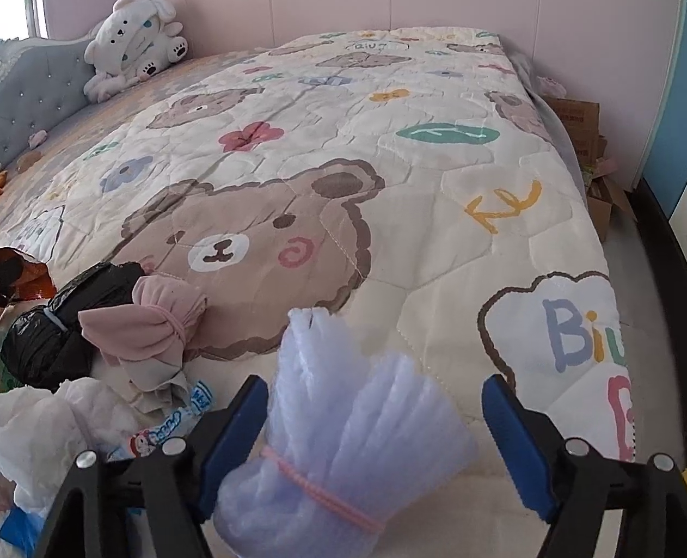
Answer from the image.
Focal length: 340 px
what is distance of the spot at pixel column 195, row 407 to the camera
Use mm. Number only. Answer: 130
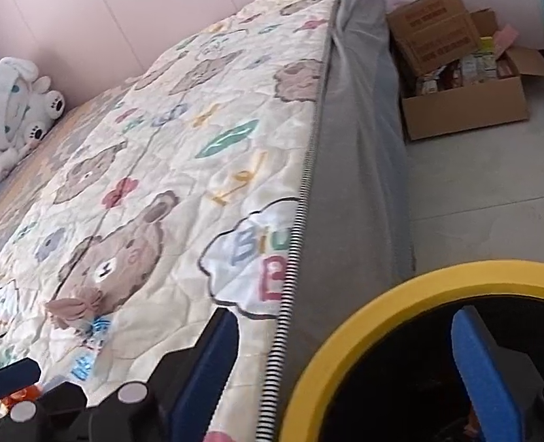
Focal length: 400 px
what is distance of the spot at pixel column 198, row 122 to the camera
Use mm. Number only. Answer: 724
